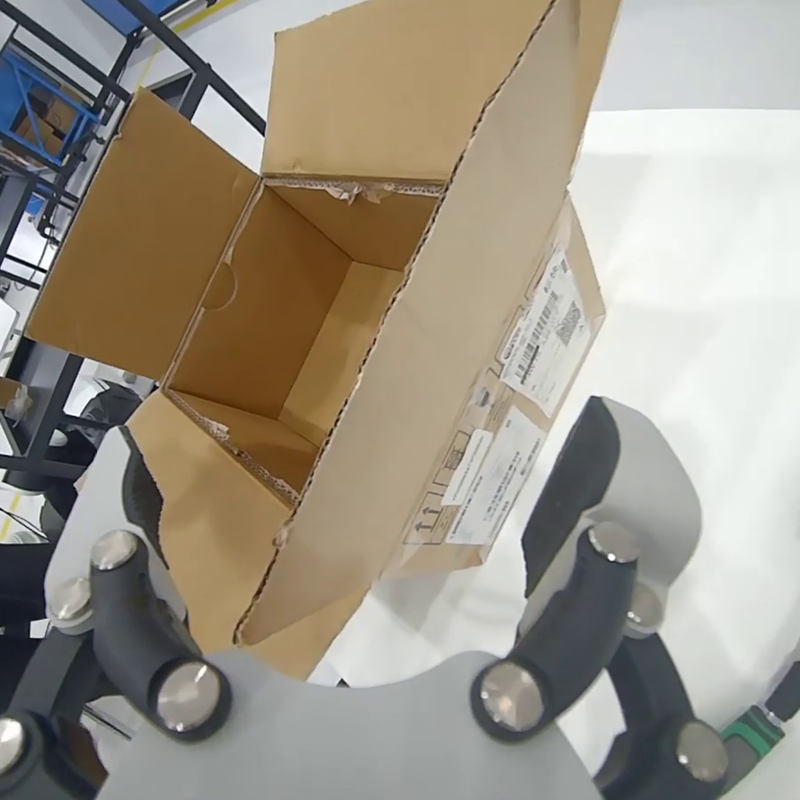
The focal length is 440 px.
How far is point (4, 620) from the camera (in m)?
0.651
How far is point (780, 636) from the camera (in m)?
0.244
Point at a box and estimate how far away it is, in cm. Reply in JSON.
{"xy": [414, 303], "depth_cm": 14.4}
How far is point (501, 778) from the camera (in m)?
0.048
